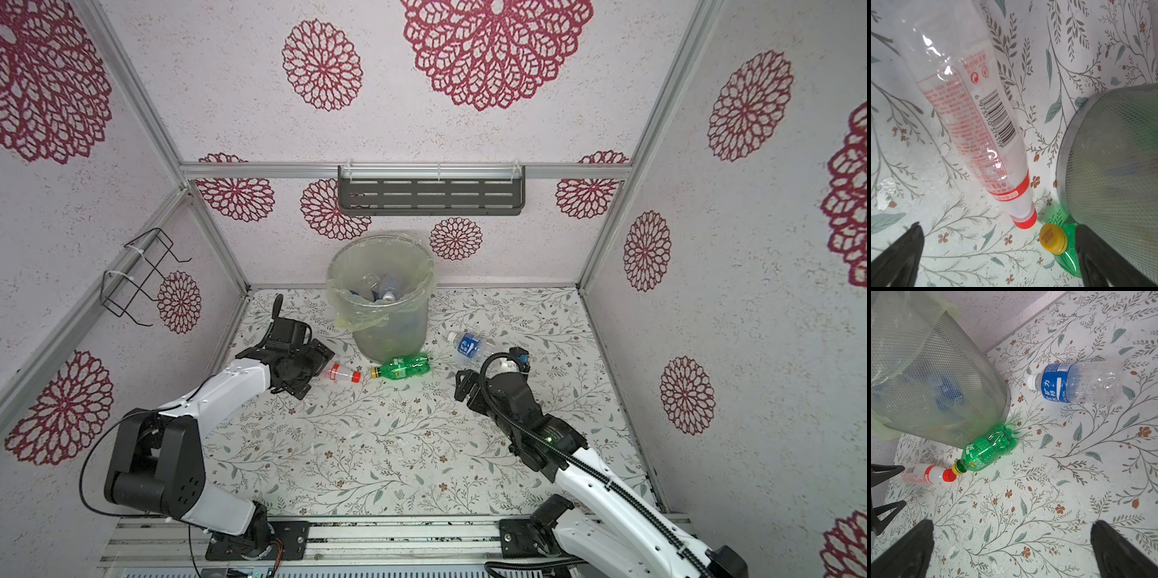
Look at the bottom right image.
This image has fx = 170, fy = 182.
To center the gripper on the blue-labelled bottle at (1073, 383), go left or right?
I'm going with right.

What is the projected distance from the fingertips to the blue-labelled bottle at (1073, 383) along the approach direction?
Roughly 0.209 m.

